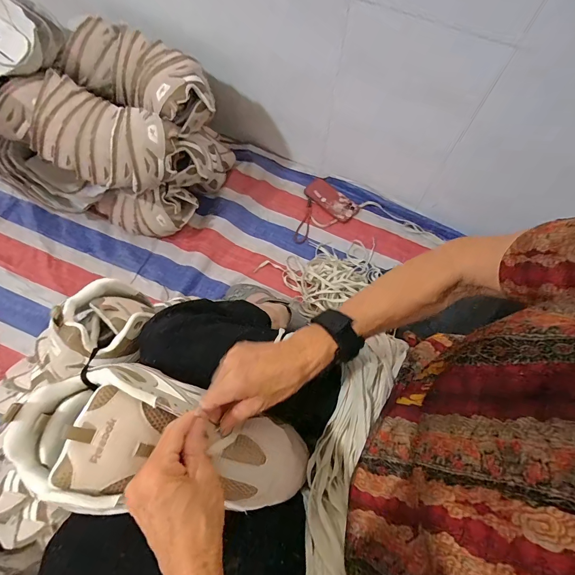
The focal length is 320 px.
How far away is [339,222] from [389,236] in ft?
0.46

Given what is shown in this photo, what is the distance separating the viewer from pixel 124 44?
2.335ft

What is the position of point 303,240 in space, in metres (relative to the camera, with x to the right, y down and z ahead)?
(0.043, -0.130, 0.897)

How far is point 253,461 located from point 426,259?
265 millimetres

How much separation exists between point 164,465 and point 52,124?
71.2 cm

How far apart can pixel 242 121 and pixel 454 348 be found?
864 millimetres

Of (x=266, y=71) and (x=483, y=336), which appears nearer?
(x=483, y=336)

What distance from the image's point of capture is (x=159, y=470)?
23.7 centimetres

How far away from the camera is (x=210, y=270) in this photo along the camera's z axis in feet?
2.72

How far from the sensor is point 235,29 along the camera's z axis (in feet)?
2.33

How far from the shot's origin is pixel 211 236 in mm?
855

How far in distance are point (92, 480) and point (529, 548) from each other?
0.993ft

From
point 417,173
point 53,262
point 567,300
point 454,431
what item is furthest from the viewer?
point 417,173

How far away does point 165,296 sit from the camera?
80.9cm

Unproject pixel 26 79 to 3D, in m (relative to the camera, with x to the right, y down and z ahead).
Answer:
(-0.516, -0.411, 0.642)

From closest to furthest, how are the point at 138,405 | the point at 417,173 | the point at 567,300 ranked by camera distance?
the point at 567,300 < the point at 138,405 < the point at 417,173

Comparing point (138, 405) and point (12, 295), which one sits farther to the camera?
point (12, 295)

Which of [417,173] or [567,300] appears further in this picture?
[417,173]

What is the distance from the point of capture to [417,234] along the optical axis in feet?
2.94

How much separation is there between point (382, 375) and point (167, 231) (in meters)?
0.64

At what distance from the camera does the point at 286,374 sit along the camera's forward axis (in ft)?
1.01

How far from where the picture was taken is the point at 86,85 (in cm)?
71.4

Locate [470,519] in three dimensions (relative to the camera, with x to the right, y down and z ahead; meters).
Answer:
(0.115, 0.146, 0.204)
